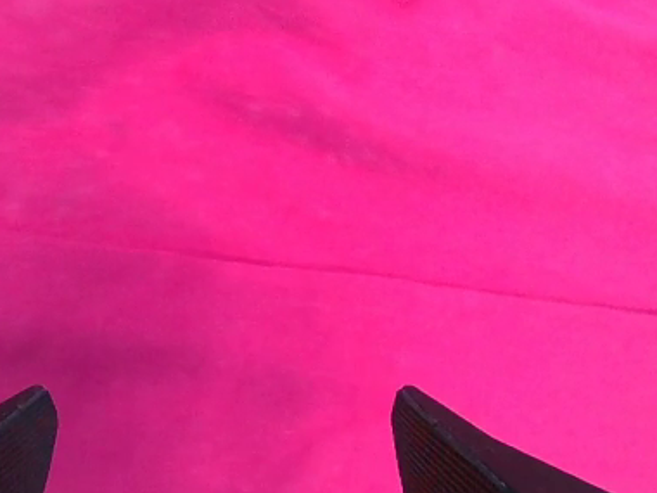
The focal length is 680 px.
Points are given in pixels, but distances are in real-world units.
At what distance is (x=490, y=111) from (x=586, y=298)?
8.2 cm

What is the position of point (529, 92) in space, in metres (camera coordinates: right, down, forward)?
(0.073, -0.055, 0.264)

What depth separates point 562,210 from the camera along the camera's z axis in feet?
0.885

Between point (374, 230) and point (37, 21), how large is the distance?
0.123 metres

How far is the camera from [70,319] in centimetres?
19.3

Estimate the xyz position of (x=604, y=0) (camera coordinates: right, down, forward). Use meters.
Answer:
(0.103, -0.091, 0.278)

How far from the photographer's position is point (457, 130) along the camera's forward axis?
0.251m

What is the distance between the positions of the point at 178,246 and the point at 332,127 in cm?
6.6

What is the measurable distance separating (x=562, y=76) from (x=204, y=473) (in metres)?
0.194

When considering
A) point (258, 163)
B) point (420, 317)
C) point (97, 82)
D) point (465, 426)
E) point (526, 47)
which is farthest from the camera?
point (526, 47)

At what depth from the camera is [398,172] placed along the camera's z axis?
0.241 m

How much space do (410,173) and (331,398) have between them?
8.2 centimetres

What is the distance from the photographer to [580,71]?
10.75 inches

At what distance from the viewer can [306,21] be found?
22.4 cm

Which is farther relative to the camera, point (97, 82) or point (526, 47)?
point (526, 47)

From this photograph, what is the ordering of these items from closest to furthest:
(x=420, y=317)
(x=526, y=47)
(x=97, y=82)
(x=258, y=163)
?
(x=97, y=82), (x=258, y=163), (x=420, y=317), (x=526, y=47)

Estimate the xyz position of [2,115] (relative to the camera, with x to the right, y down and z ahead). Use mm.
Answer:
(-93, -38, 188)

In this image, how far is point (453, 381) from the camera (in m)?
0.247

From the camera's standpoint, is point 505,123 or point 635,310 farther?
point 635,310

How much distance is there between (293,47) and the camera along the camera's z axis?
22.5 centimetres

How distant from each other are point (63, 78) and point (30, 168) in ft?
0.091

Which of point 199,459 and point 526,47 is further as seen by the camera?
point 526,47

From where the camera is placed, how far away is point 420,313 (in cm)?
24.1
